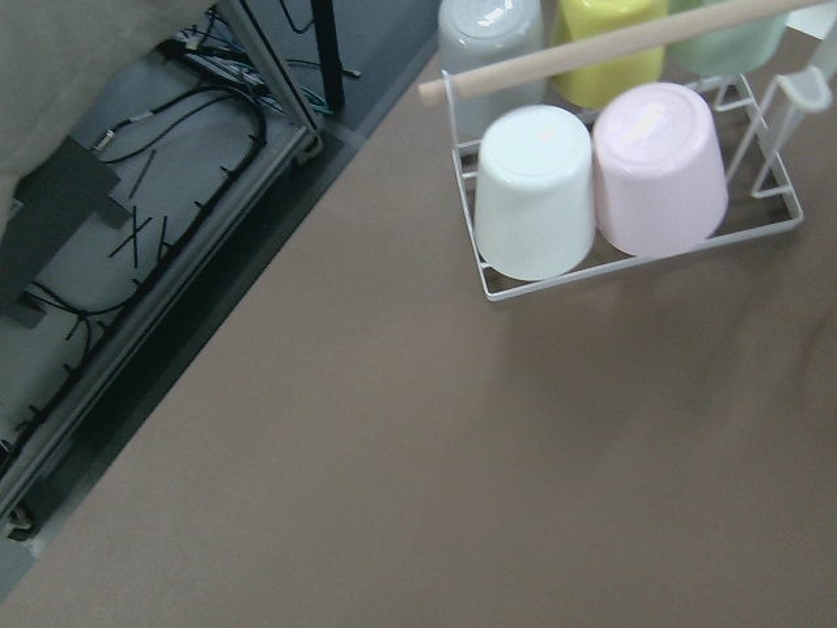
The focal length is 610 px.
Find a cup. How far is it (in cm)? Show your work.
Position in the image: (532, 215)
Endpoints: (534, 106), (534, 279)
Apparent size = 279 - 106 = 173 px
True size ≈ 10.0 cm
Depth = focal length * true size / apparent size = 610 * 10.0 / 173 = 35.3 cm
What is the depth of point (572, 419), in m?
0.425
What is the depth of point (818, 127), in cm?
45.1
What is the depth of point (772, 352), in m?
0.414
